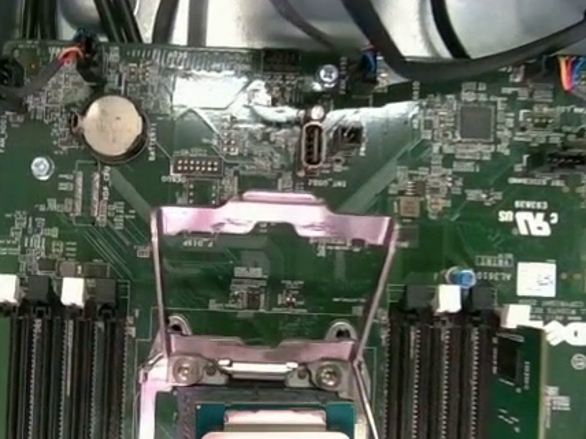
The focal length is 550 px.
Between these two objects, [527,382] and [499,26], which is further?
[499,26]

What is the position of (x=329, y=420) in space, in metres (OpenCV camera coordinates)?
(0.010, 0.057, 0.151)

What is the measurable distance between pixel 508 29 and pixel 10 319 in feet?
0.671

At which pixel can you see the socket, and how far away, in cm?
[186,424], 15.4 cm

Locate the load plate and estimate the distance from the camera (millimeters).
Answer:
(273,224), 183 millimeters

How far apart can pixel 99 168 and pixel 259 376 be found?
86 millimetres

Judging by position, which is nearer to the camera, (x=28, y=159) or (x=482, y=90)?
(x=28, y=159)

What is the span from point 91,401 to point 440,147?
145mm

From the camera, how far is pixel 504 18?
0.213 meters

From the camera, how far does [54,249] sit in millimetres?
174

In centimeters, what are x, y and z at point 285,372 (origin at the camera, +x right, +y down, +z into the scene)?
(-0.3, 4.9, 17.0)

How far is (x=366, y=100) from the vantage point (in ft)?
0.626

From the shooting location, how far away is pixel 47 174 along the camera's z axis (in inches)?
6.91

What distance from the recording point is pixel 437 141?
192mm

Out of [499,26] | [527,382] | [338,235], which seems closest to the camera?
[527,382]

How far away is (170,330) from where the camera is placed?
175mm

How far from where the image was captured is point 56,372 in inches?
6.61

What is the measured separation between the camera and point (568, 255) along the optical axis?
194mm

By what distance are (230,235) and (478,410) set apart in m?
0.100
